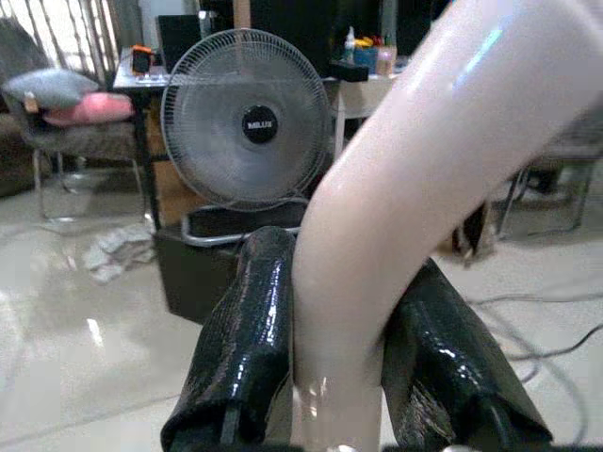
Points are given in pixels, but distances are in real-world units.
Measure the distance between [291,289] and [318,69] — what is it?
1140mm

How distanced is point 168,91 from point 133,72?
399 mm

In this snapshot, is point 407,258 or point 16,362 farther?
point 16,362

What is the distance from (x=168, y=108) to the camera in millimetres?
849

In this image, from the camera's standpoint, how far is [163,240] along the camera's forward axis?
1.014 metres

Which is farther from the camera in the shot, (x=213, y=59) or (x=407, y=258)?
(x=213, y=59)

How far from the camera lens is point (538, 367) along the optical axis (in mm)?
994

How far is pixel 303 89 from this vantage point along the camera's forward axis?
933mm

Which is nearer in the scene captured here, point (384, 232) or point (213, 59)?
point (384, 232)

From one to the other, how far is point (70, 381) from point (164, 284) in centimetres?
31.8

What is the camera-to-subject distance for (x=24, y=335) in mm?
1065

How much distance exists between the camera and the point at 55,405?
889mm

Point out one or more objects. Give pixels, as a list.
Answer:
- pale dustpan handle (415, 188)

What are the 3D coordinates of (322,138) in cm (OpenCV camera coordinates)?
(5.4, -21.5, 100.0)

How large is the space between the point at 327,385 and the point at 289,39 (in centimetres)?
110.2

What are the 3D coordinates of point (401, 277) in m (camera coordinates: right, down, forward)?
(0.017, 0.009, 0.065)

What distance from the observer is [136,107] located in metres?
1.030

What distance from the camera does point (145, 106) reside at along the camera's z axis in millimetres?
1062
